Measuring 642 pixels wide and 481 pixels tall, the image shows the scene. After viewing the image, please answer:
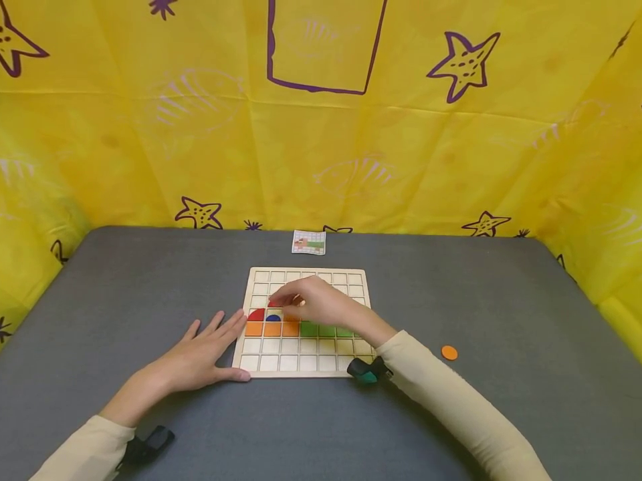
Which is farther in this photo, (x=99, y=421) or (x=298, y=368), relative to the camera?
(x=298, y=368)

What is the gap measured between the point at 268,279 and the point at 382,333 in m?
0.257

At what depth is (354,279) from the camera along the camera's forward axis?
1.975ft

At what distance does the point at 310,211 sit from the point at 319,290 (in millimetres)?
256

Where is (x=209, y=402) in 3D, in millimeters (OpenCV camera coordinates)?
(-151, 246, 427)

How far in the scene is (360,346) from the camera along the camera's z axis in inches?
19.80

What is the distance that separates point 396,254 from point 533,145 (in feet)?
1.087

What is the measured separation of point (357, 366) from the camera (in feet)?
1.412

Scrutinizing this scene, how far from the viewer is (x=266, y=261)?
0.617 metres

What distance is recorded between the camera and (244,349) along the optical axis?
0.483 m

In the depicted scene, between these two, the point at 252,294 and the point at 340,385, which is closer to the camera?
the point at 340,385

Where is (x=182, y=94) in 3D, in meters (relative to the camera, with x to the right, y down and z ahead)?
(-0.206, -0.243, 0.468)

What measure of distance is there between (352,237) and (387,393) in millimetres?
360

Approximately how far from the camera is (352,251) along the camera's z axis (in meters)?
0.664

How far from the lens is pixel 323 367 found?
473mm

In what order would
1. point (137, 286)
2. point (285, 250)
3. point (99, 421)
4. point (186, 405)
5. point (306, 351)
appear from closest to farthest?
1. point (99, 421)
2. point (186, 405)
3. point (306, 351)
4. point (137, 286)
5. point (285, 250)

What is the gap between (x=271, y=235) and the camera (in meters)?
0.686

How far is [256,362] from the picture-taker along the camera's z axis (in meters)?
0.470

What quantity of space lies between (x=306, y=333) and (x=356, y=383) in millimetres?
112

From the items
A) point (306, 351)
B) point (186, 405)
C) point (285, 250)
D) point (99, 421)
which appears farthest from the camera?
point (285, 250)

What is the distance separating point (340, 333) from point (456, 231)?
39.9 cm

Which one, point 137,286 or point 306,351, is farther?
point 137,286

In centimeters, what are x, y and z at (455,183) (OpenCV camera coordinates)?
(26.6, -12.5, 60.8)
